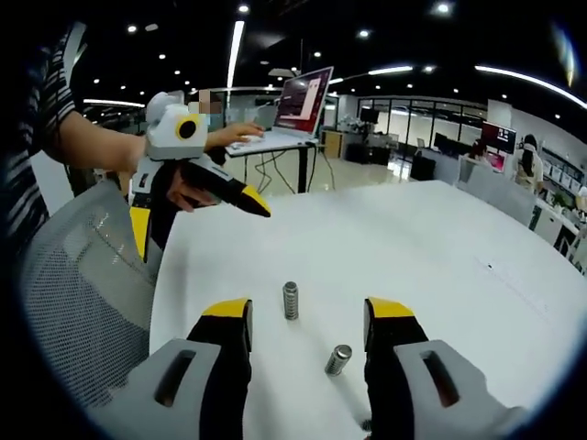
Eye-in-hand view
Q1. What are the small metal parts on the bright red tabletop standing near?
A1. The tabletop is white, not red.

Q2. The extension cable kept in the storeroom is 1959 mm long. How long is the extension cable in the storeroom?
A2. The extension cable in the storeroom is 1959 mm long.

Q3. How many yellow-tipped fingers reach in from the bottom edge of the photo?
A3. Two fingers

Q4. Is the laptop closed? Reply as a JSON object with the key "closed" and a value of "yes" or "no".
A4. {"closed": "no"}

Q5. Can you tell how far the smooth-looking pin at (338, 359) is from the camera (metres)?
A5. 0.12

